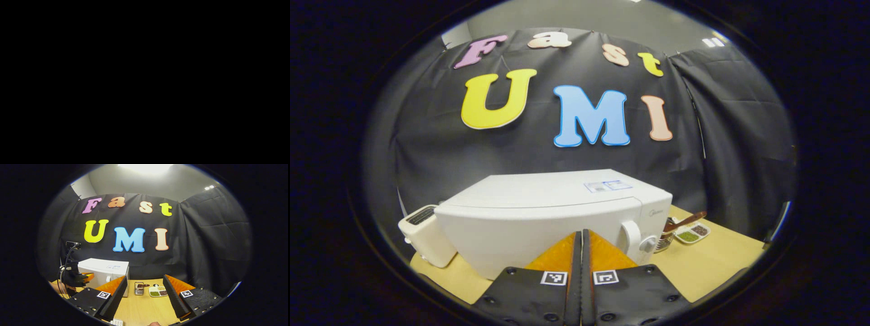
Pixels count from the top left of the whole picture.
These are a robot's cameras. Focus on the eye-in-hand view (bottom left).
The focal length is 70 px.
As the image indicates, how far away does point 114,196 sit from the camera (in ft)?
2.461

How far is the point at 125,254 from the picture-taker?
29.10 inches

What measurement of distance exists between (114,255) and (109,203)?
2.586ft

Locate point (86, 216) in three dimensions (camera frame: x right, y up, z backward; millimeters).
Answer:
(-767, 449, -646)

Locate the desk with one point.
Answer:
[146, 310]

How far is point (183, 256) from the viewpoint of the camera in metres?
0.805

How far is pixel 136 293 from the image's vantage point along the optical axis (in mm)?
416

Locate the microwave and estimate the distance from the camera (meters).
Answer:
(105, 272), 0.349 meters

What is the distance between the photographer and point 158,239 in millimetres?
822

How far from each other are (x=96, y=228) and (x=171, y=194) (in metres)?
1.487

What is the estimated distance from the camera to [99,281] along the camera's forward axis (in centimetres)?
33.6

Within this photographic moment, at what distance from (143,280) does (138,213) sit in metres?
0.895

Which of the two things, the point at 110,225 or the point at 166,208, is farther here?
the point at 166,208

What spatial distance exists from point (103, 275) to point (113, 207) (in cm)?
88.5

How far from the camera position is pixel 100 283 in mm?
337

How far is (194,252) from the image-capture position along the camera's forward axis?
0.694m

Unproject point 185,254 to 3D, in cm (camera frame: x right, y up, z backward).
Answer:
(52.2, -11.3, -80.5)

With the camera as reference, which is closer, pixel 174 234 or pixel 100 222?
pixel 100 222
